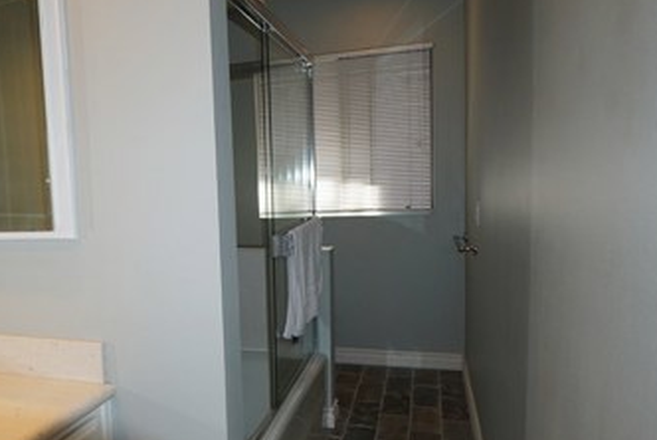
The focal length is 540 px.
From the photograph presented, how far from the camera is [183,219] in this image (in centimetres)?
138

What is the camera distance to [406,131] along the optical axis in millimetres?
4151

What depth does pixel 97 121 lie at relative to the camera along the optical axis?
141 cm

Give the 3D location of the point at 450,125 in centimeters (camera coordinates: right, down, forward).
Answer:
(78, -64, 410)

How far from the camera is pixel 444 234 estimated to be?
414cm

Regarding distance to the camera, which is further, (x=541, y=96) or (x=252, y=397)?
(x=252, y=397)

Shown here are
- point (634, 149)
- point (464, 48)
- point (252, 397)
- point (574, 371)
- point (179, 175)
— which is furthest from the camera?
point (464, 48)

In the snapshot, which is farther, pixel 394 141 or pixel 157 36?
pixel 394 141

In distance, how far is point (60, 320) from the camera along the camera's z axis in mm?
1460

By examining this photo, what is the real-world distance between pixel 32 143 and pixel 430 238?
3.14 m

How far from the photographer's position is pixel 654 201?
83 centimetres

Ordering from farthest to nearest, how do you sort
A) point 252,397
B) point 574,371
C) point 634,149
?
point 252,397
point 574,371
point 634,149

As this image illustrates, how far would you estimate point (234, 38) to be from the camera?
2191mm

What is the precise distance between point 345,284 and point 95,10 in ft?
10.4

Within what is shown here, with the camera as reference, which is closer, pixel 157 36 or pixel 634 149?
pixel 634 149

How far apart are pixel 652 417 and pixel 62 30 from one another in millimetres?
1489

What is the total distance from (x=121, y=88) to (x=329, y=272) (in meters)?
1.99

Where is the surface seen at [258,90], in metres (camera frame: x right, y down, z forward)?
(-0.34, -0.59, 2.53)

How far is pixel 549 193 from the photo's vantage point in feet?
4.62

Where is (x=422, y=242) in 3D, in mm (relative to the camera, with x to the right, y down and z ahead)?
(625, 176, 4181)

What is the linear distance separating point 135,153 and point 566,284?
1045mm

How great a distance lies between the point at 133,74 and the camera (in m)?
1.38

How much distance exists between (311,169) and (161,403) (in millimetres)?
2239
